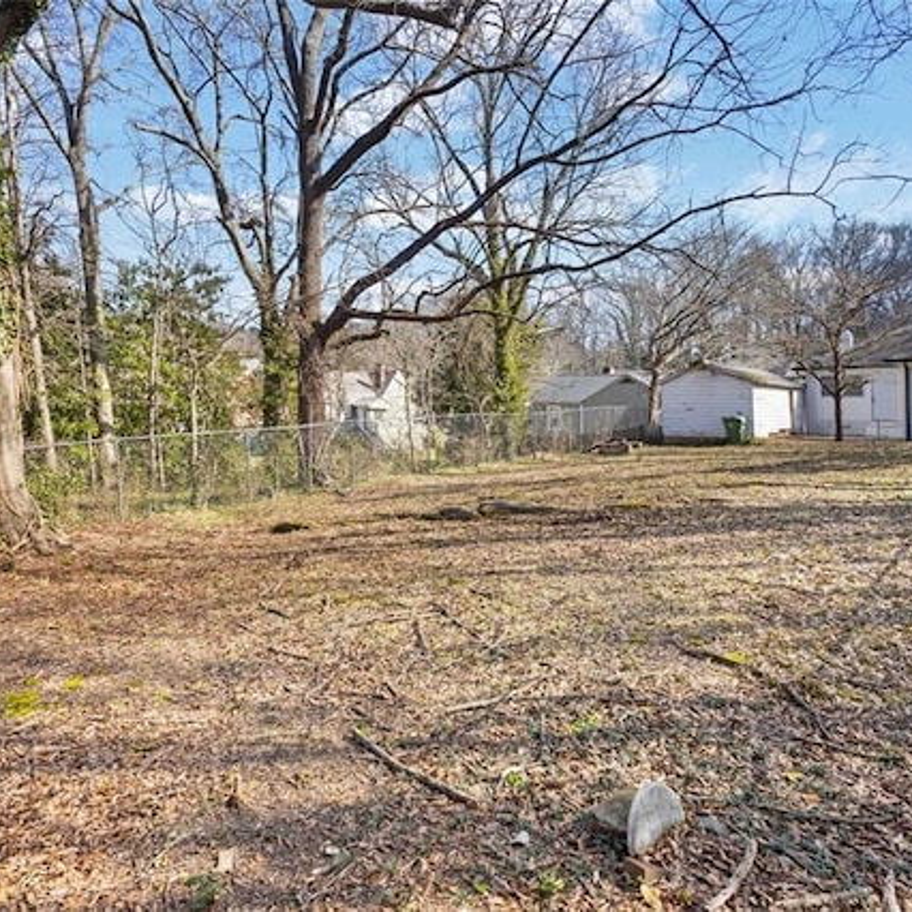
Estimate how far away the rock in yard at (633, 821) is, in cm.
256.8
